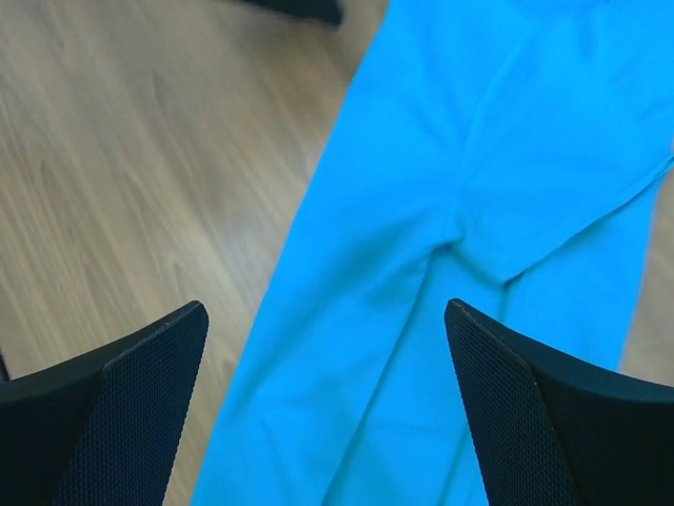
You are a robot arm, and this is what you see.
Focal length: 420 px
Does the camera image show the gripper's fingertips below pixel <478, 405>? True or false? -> False
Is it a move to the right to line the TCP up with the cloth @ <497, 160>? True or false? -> True
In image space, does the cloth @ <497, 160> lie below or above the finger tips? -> Above
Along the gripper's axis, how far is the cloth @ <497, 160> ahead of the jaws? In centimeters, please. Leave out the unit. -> 15.6
